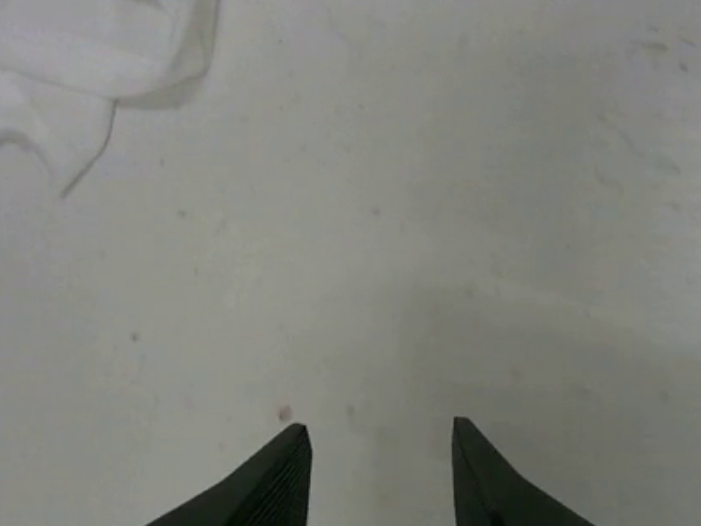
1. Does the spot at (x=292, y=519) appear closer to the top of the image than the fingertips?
No.
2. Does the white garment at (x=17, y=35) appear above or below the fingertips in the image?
The white garment at (x=17, y=35) appears above the fingertips in the image.
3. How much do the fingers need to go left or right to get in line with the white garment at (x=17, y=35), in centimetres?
Roughly 15.0 cm left.
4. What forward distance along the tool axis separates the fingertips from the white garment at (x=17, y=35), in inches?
Estimated 7.5 in.
